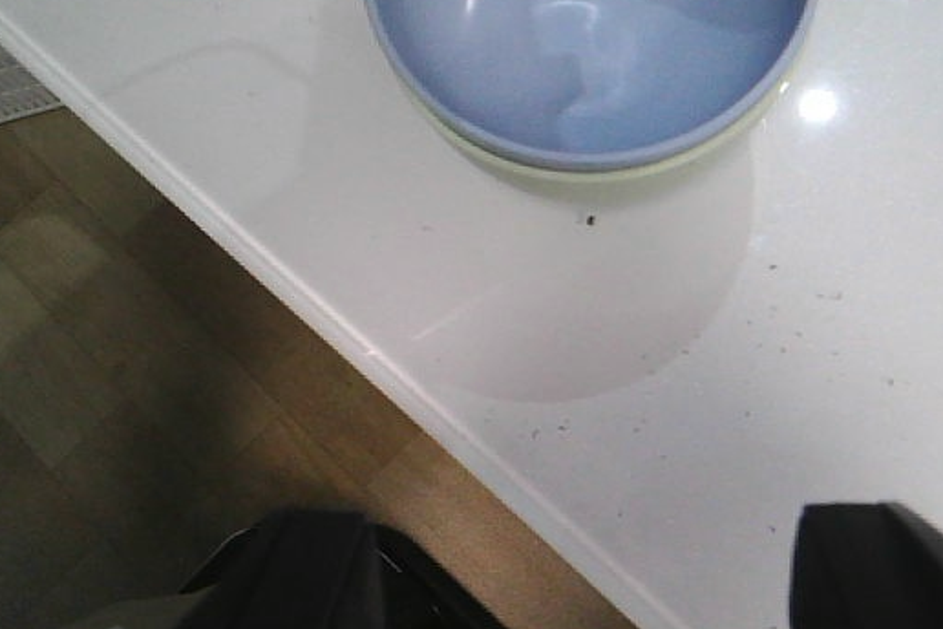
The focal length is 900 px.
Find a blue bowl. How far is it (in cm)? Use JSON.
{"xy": [578, 42], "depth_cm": 33.2}
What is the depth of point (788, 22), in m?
0.27
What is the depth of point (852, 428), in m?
0.29
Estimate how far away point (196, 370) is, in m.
1.13
